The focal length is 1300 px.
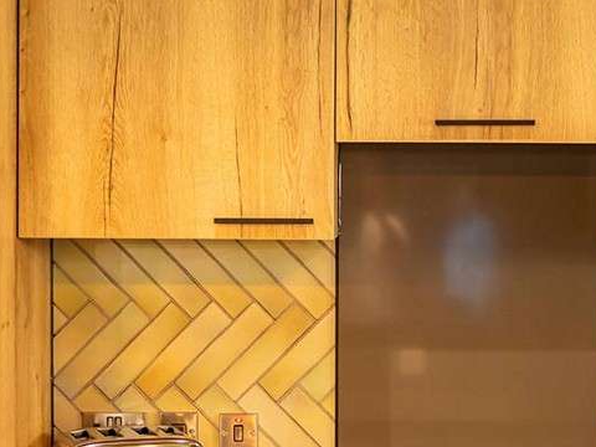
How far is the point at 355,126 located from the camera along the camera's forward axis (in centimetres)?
284

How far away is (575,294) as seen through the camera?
3184 mm

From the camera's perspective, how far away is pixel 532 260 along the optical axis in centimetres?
319

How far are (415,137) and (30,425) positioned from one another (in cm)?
111

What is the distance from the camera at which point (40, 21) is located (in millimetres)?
2864

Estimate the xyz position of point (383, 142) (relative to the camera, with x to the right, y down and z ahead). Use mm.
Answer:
(189, -180, 2880)

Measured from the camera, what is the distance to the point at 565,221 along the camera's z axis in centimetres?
317

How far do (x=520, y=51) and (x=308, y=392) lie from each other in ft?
3.29

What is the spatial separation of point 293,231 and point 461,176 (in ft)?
1.77

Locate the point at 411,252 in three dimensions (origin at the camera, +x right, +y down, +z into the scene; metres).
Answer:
(0.28, 0.07, 3.20)

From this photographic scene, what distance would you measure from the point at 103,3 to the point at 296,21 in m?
0.42

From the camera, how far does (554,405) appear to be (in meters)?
3.19

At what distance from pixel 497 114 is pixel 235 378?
37.3 inches

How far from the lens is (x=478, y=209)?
125 inches

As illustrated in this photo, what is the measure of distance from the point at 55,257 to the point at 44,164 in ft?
1.41

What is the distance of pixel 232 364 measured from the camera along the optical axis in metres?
3.23

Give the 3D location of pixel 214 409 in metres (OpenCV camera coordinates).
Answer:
(-0.21, 0.46, 3.23)

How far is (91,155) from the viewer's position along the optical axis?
2866mm
